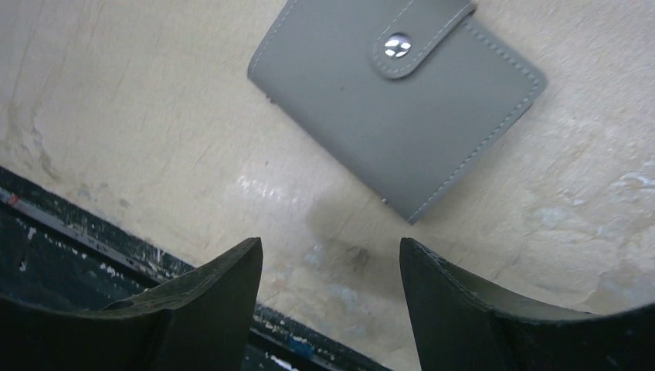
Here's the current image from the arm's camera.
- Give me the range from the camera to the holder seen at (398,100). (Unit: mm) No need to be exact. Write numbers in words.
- One hundred thirty-six millimetres
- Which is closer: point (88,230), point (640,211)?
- Point (640,211)
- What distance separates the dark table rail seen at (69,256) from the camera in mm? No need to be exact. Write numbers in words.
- Two hundred thirty-six millimetres
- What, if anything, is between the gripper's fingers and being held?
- The gripper is not holding anything; its fingers are open and empty.
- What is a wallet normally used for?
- Carrying cards and cash
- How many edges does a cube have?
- Twelve
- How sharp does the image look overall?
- The image looks somewhat soft and slightly blurry.
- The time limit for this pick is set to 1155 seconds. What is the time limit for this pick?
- 1155 seconds
